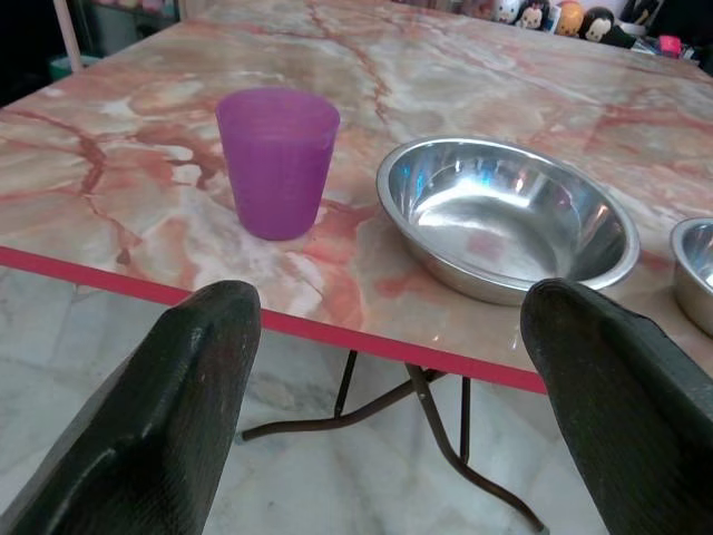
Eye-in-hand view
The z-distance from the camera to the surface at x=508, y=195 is 35 centimetres.
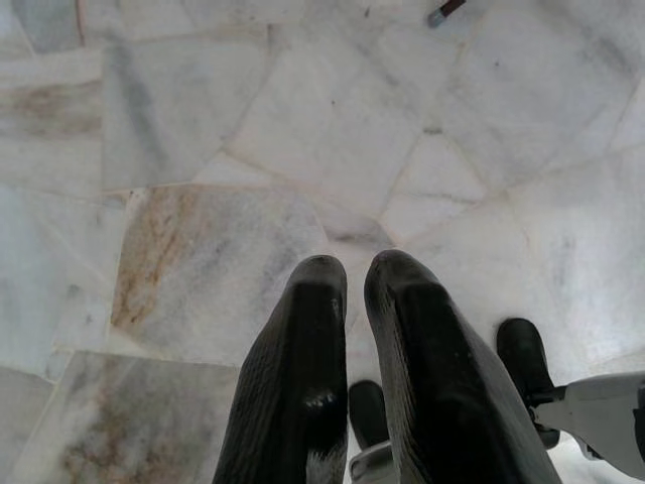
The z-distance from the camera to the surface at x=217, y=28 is 83 centimetres.
